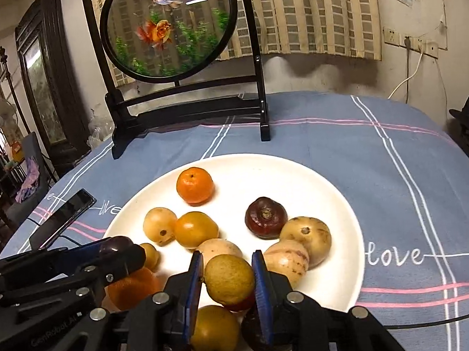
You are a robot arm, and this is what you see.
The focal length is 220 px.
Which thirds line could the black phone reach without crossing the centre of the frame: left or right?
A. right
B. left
B. left
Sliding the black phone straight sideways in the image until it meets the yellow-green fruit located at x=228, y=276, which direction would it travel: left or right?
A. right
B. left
A. right
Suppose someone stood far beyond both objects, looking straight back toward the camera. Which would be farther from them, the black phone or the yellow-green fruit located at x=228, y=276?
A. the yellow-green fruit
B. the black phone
A. the yellow-green fruit
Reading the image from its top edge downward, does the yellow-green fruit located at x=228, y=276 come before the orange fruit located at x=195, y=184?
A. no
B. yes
A. no
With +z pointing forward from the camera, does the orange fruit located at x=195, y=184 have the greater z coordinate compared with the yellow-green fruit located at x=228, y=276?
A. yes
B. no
A. yes
